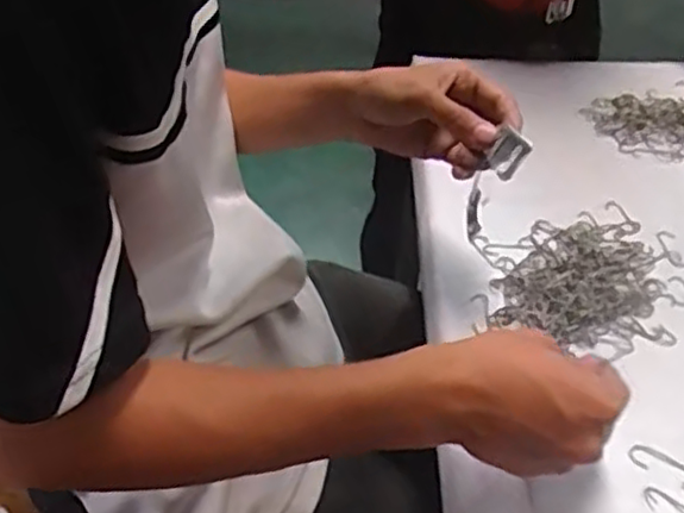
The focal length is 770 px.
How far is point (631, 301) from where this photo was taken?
2.085 ft

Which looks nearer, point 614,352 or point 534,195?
point 614,352

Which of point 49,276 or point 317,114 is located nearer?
point 49,276

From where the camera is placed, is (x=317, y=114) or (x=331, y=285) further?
(x=331, y=285)

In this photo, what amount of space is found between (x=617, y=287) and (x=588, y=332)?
0.06m

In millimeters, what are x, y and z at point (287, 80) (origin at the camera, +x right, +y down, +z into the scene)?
(-45, -145, 626)

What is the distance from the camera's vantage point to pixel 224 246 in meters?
0.58

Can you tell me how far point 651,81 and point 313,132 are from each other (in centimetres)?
49.3

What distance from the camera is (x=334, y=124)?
611 mm

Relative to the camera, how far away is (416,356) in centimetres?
42.2

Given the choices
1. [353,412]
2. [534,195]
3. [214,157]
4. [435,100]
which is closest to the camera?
[353,412]

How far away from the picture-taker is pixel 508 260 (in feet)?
2.19

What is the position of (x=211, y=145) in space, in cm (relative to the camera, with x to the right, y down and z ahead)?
(-10.7, -9.1, 61.7)

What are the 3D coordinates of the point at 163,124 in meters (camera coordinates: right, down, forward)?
(-0.097, -0.072, 0.409)

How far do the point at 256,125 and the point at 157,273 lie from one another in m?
0.20

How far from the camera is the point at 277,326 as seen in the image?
604 mm

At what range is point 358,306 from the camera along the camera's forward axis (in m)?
0.76

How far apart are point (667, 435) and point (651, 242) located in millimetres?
216

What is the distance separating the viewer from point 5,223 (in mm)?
410

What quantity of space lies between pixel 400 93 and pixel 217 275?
0.19m

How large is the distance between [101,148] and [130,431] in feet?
0.48

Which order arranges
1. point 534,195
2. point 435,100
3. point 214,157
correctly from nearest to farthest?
1. point 435,100
2. point 214,157
3. point 534,195

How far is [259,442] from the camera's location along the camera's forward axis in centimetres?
40.4
